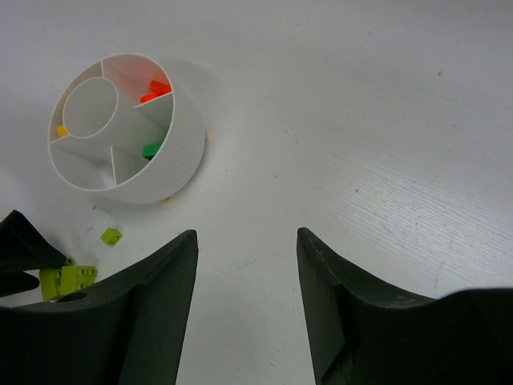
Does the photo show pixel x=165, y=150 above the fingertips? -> yes
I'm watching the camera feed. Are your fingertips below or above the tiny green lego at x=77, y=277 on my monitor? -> above
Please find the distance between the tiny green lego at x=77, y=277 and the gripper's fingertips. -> roughly 298 millimetres
